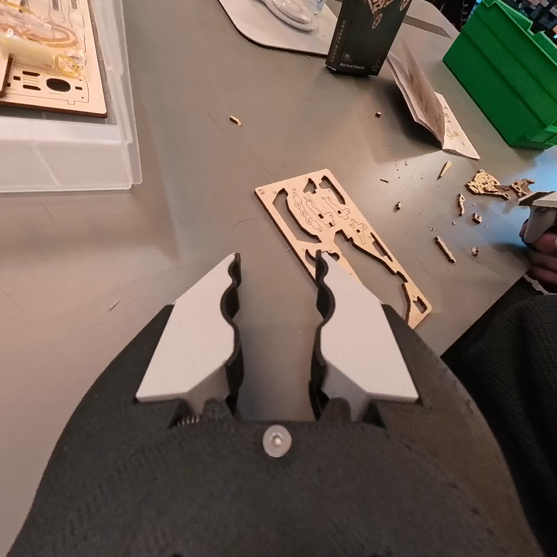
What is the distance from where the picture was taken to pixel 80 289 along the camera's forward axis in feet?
0.418

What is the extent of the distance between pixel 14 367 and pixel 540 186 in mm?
733

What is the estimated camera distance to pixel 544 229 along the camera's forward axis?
28.7 centimetres

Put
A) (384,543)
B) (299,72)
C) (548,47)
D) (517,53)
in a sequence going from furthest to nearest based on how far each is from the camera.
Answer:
(548,47) → (517,53) → (299,72) → (384,543)

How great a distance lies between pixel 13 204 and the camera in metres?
0.131

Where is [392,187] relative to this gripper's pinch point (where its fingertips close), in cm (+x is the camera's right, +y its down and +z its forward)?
(13.2, -9.0, 11.9)

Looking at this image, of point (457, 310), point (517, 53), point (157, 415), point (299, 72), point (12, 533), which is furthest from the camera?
point (517, 53)

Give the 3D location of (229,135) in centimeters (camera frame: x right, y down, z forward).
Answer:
(-4.5, -12.9, 21.1)

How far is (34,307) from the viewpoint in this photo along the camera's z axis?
11.7cm

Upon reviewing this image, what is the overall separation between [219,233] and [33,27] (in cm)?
18.0

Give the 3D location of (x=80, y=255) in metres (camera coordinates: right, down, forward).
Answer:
(-0.113, -0.013, 0.133)

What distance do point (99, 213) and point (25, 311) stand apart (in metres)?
0.066

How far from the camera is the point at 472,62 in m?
0.489

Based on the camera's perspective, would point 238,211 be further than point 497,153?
No

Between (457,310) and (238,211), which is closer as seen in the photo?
(238,211)

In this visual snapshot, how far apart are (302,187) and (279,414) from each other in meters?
0.181

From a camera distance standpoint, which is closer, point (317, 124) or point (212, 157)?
point (212, 157)

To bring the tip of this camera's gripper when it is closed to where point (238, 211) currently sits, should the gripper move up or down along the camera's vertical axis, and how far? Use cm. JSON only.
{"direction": "up", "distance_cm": 3.7}

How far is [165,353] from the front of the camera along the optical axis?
72 mm

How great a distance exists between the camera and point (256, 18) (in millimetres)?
303

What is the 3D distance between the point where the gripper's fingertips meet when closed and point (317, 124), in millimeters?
200

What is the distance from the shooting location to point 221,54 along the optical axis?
0.832ft

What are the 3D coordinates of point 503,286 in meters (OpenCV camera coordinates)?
(0.259, 0.010, 0.269)

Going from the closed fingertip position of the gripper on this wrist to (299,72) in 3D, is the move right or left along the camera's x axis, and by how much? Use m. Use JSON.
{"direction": "right", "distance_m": 0.027}

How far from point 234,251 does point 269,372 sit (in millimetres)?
85

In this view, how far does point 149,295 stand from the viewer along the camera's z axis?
0.453ft

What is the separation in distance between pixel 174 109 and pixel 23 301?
181 mm
